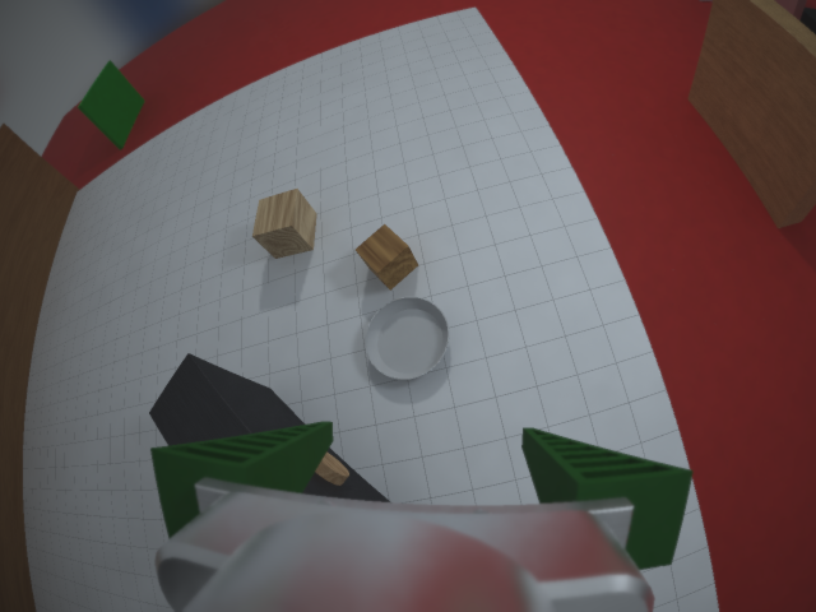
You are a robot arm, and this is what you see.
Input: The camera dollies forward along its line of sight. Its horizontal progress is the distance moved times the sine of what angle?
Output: about 28°
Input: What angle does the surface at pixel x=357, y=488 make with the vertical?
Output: about 0°
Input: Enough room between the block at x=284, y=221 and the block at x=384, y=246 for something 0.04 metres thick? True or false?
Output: true
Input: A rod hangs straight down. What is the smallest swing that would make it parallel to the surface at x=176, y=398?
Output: about 90°
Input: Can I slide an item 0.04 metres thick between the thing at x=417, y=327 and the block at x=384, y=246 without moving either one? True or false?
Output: false
